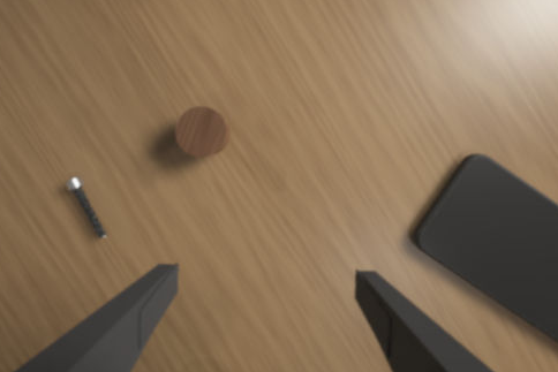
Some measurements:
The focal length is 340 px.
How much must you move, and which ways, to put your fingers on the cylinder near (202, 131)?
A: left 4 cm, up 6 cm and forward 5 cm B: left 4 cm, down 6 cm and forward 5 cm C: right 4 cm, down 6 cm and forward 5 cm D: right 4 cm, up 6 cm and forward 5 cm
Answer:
A
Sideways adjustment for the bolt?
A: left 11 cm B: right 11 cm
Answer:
A
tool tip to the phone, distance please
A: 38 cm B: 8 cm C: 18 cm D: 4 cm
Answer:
C
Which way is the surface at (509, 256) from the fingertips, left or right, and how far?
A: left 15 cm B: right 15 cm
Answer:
B
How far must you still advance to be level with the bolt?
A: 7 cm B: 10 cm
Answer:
A
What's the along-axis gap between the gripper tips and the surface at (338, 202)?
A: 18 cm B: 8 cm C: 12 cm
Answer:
B
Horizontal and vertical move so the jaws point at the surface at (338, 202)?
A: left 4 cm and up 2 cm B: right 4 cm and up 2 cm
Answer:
B
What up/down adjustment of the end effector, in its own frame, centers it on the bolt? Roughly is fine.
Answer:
Up 2 cm
